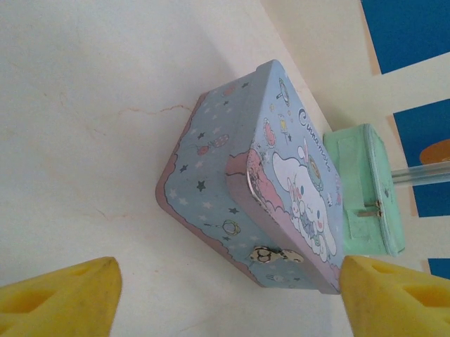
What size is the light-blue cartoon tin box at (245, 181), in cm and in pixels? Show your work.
Physical span ≈ 19.2 cm
Edges: (201, 95), (299, 288)
Apparent span = √((299 − 201)² + (288 − 95)²) = 216 px
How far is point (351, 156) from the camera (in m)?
0.519
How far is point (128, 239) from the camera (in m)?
0.165
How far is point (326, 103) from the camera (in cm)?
63.8
